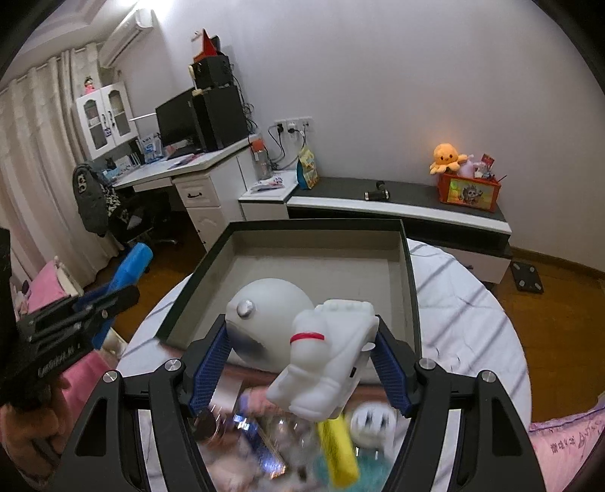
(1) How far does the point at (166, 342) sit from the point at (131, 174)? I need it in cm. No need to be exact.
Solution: Straight line: 213 cm.
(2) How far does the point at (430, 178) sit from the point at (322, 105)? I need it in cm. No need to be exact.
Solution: Straight line: 73 cm.
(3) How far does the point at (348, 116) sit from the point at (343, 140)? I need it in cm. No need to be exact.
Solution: Straight line: 15 cm.
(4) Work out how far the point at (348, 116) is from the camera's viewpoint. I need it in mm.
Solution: Close to 1082 mm.
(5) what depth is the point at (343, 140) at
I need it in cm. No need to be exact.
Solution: 119 cm, roughly.
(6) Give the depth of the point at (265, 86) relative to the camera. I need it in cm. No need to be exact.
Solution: Roughly 111 cm from the viewpoint.
